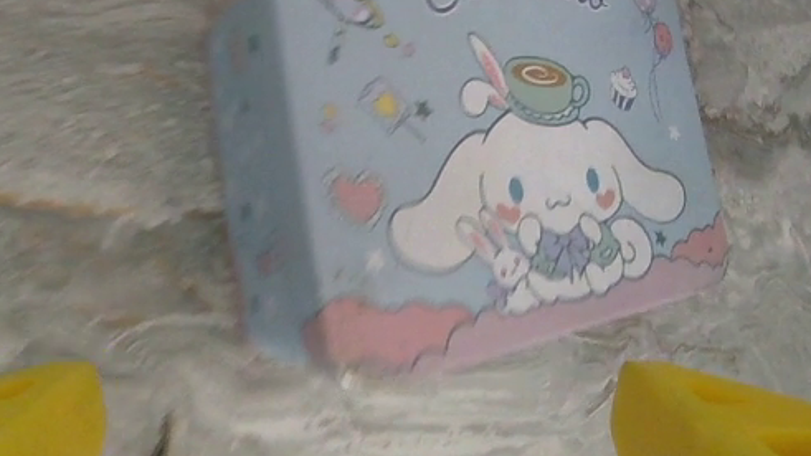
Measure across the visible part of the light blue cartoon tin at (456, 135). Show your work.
Physical size ~ 18.0 cm
Opposite edges: (222, 164), (696, 107)
Apparent size = sqrt((696 - 222)**2 + (164 - 107)**2) = 477 px
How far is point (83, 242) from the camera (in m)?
0.208
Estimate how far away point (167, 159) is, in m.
0.226
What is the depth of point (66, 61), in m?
0.216
